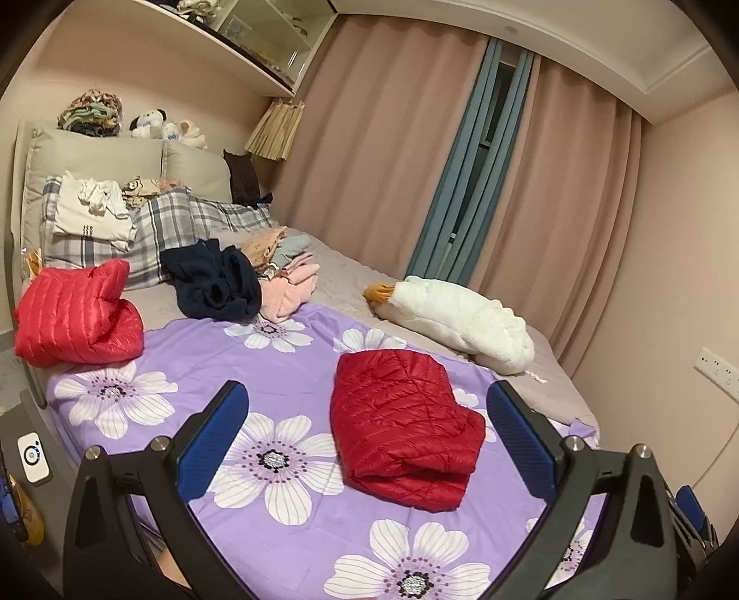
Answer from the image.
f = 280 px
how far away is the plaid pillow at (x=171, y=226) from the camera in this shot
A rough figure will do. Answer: 30in
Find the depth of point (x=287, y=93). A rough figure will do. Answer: 53in
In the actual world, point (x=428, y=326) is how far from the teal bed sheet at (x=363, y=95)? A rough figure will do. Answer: not found
